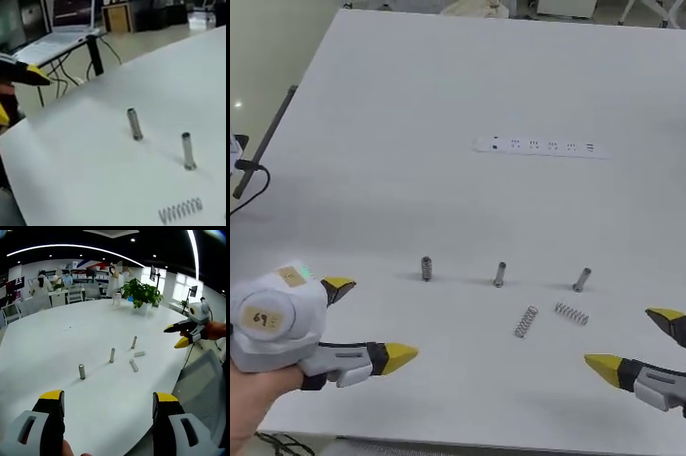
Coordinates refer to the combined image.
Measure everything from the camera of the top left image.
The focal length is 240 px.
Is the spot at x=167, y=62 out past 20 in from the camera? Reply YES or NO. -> YES
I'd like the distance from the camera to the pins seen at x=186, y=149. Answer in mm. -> Estimated at 292 mm.
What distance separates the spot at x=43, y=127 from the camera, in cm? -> 56.2 cm from the camera.
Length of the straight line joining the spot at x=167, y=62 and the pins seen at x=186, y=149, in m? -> It comes to 0.471 m.
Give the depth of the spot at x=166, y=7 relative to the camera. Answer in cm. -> The camera is 485.7 cm from the spot at x=166, y=7.
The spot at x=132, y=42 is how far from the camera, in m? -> The depth is 4.343 m.
